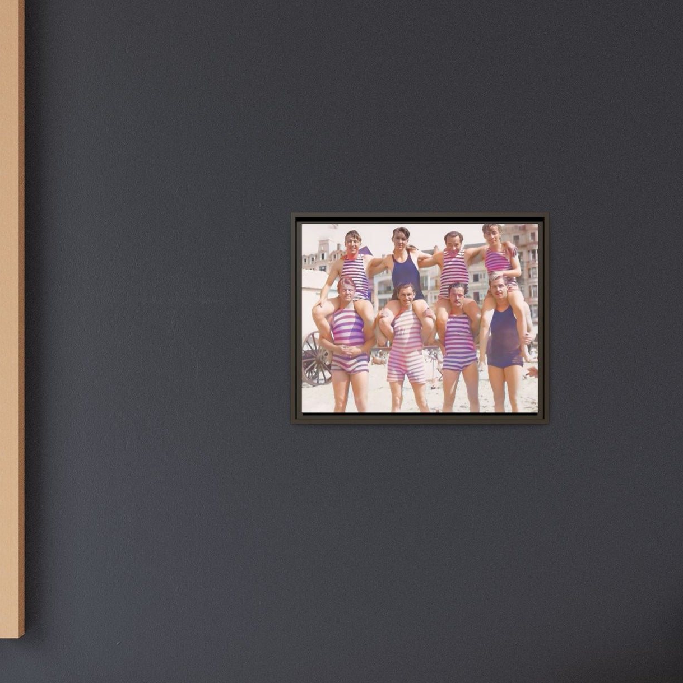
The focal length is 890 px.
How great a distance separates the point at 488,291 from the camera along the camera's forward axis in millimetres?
2119

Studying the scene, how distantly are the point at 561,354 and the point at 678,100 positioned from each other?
67 centimetres

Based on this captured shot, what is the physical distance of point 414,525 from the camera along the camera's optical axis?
209 centimetres

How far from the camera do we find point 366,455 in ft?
6.90

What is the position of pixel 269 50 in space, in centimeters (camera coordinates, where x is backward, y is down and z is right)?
(-218, -70, -17)

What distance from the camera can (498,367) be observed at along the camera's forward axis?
6.91 feet

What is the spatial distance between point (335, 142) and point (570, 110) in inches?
22.3

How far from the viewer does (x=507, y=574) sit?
81.8 inches

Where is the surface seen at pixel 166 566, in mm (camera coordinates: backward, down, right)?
(-2078, 538, -417)

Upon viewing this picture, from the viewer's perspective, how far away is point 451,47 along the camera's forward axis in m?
2.19

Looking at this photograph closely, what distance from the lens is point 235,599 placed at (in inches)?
81.5

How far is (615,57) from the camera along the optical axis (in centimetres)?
219

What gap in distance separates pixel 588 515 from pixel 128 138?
4.67 ft

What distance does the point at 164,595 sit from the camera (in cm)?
207

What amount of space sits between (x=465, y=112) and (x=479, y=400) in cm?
69

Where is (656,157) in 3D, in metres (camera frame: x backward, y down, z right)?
(-2.17, -0.44, 0.75)

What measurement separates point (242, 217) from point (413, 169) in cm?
42

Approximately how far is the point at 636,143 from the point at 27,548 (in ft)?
5.75
